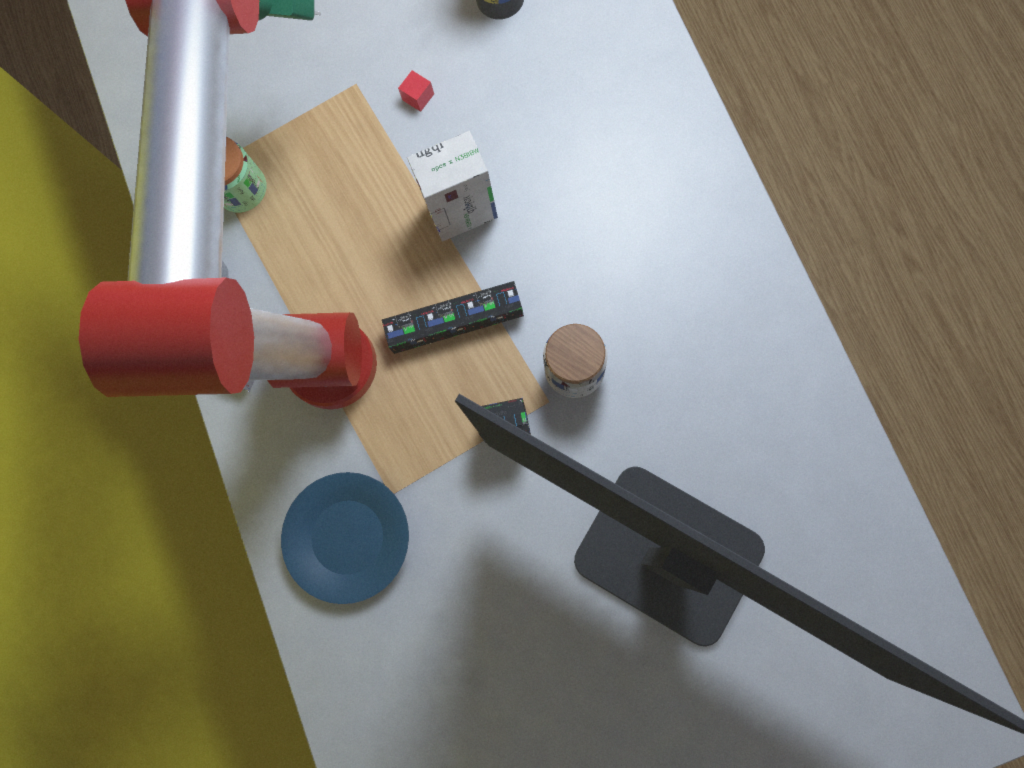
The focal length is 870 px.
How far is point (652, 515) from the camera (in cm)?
72.8
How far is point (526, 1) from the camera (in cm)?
135.6
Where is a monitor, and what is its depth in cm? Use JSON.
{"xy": [701, 564], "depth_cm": 90.8}
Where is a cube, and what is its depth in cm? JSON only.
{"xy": [416, 90], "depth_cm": 130.0}
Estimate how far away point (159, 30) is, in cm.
84.3
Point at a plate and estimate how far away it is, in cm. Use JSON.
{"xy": [344, 538], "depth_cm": 121.0}
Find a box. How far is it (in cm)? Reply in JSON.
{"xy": [452, 317], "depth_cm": 122.2}
